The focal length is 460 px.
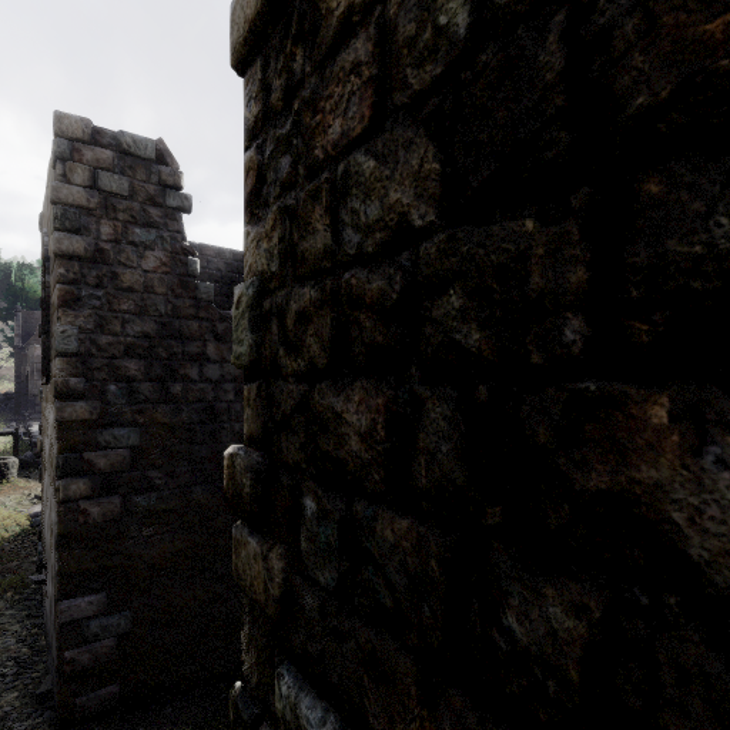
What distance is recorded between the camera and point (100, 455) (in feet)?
26.7

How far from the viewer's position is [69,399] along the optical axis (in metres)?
7.95

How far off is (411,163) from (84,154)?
9.01m

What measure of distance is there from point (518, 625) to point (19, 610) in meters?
15.0

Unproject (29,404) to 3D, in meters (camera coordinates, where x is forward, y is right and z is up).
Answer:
(34.79, -25.00, -3.01)

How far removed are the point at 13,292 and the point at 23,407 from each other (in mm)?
24027

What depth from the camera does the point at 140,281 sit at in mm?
8724

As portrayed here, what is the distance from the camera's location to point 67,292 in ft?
26.4

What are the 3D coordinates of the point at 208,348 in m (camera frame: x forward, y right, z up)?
(9.41, -3.16, 0.31)

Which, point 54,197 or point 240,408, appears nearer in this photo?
point 54,197

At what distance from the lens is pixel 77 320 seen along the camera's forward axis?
26.6 ft

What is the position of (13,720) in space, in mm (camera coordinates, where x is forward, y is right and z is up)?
(7742, -6035, -6130)

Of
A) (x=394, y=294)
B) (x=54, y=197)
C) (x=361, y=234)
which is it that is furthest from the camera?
(x=54, y=197)

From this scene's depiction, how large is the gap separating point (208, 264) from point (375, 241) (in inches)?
582

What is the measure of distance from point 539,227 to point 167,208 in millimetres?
9459

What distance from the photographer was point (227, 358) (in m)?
9.63

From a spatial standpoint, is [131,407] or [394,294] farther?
[131,407]

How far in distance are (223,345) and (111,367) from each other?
2.07 metres

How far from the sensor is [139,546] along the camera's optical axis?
8.45 metres

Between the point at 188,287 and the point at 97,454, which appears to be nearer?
the point at 97,454

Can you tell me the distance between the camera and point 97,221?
837 centimetres

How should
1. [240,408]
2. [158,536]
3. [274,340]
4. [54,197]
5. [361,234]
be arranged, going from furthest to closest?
[240,408], [158,536], [54,197], [274,340], [361,234]

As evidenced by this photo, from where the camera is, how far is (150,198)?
8.91 meters
